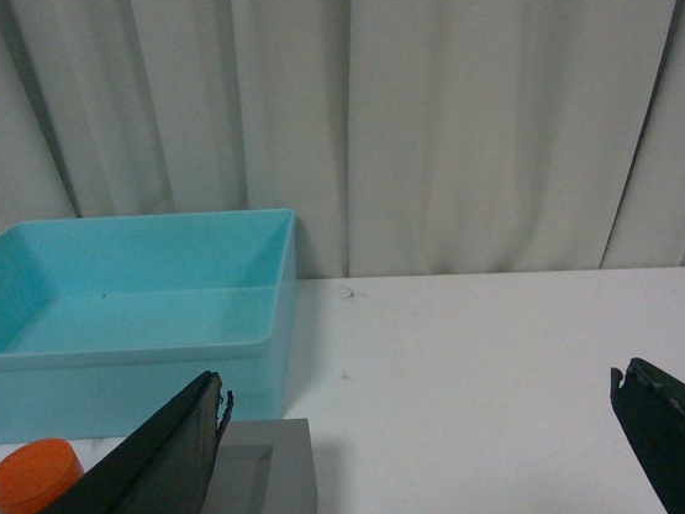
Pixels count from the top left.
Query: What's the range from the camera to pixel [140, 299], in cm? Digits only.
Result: 59.7
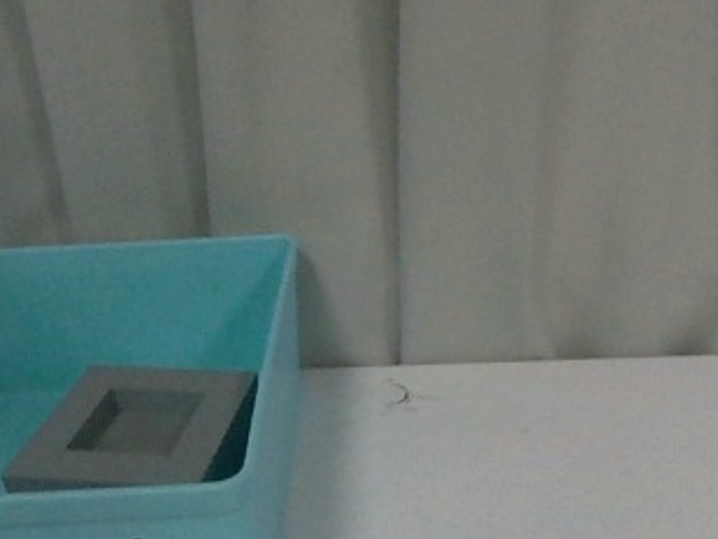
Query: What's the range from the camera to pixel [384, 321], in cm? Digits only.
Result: 60.7
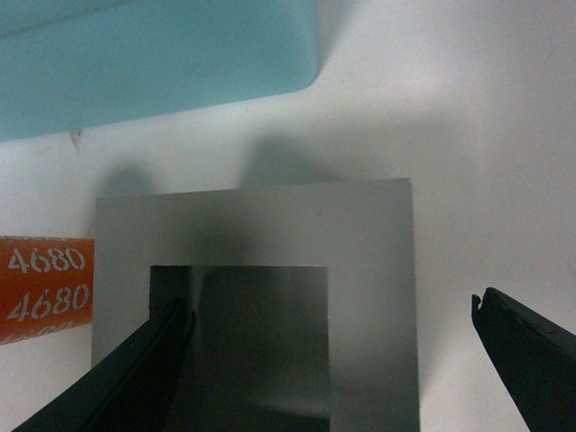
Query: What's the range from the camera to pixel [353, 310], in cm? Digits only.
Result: 8.7
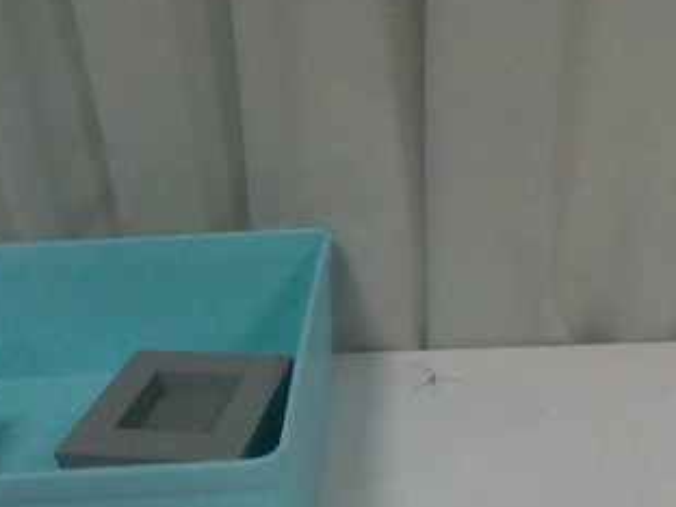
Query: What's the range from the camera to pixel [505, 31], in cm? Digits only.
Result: 48.5
